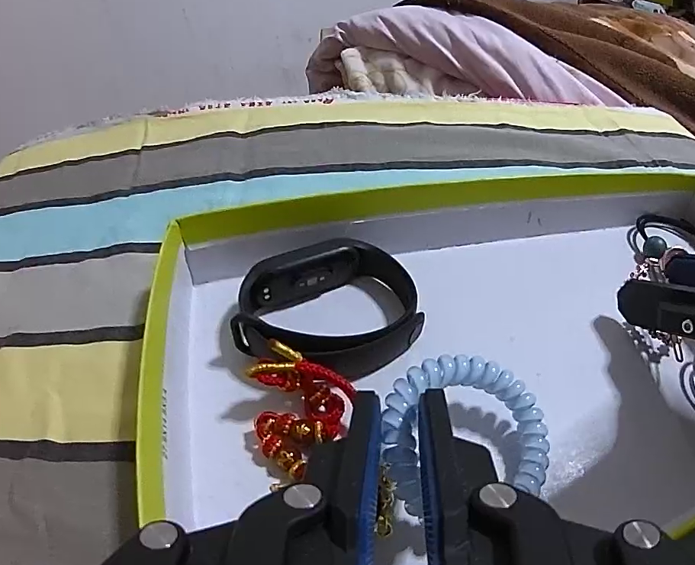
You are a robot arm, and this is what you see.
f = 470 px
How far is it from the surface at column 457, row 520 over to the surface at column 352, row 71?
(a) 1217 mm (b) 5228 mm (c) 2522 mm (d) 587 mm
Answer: (d)
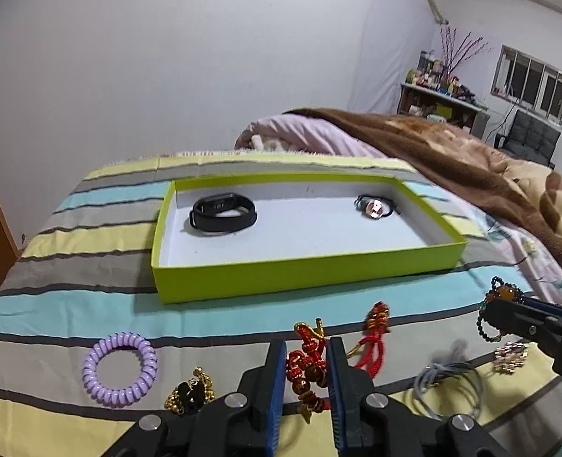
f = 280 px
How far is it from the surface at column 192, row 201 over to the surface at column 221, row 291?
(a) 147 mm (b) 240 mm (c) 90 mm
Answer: (a)
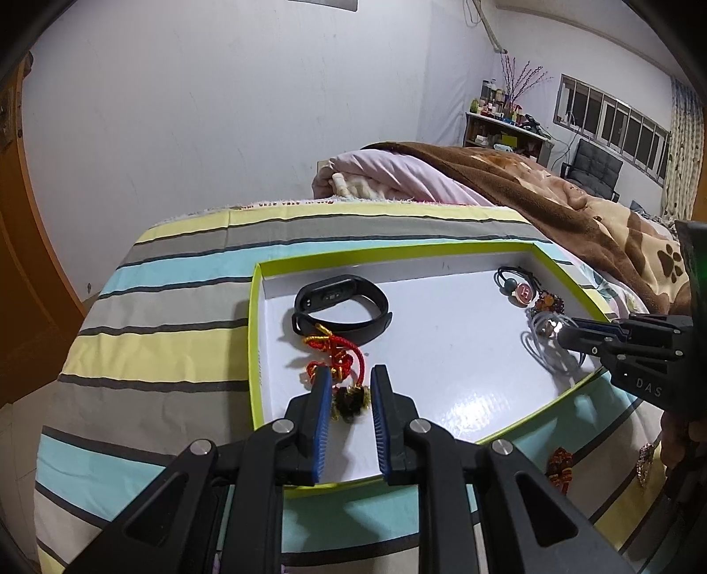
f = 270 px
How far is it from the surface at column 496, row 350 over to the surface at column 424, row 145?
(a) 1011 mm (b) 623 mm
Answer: (b)
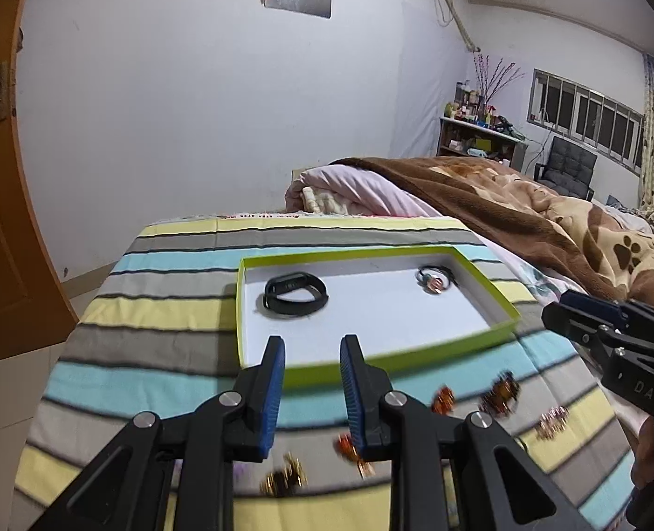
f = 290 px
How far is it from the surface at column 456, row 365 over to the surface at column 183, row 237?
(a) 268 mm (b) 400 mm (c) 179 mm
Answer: (b)
